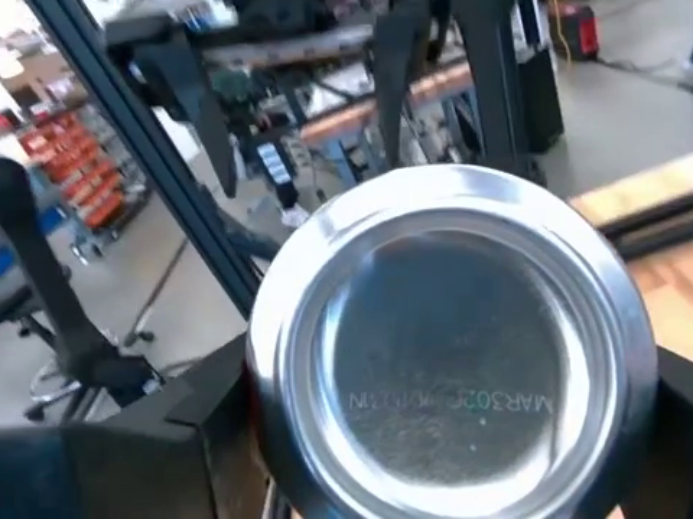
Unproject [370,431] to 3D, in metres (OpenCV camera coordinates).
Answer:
(0.004, 0.029, 0.078)

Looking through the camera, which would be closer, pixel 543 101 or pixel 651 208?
pixel 651 208

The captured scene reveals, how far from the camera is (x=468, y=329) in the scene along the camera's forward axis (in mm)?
78

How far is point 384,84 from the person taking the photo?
0.239m

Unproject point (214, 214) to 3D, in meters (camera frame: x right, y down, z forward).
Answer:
(-0.143, -0.050, 0.529)

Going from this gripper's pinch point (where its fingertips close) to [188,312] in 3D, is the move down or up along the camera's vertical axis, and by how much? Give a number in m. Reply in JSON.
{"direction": "down", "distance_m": 0.270}

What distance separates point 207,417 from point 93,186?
4.498 metres

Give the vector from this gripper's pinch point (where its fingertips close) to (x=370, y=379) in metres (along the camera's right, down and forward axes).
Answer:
(-0.016, 0.001, -0.029)

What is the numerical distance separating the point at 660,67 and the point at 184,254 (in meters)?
3.417

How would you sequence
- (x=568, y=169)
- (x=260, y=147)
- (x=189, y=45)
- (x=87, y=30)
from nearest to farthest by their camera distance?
(x=189, y=45) < (x=87, y=30) < (x=260, y=147) < (x=568, y=169)

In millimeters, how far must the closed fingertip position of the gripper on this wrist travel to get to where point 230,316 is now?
2406

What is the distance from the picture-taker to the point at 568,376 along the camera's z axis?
74 mm

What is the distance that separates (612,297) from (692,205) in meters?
0.642

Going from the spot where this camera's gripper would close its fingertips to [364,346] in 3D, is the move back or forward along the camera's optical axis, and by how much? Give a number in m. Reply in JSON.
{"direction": "back", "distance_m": 0.028}

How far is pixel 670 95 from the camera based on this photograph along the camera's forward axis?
2.545 meters

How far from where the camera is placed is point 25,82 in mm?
3846

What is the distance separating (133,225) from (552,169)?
12.315ft

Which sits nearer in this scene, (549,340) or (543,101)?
(549,340)

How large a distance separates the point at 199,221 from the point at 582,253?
49.5 cm

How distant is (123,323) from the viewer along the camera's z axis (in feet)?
9.386

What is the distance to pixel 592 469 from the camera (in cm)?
6.9

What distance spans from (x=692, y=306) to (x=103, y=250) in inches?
171.07

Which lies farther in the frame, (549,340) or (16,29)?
(16,29)

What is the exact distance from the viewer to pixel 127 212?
4275mm

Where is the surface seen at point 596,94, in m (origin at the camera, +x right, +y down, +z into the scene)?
(1.643, -1.086, 2.953)

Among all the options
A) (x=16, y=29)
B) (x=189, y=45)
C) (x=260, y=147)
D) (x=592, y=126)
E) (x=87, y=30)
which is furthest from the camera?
(x=16, y=29)

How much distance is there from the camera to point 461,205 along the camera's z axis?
0.075 meters
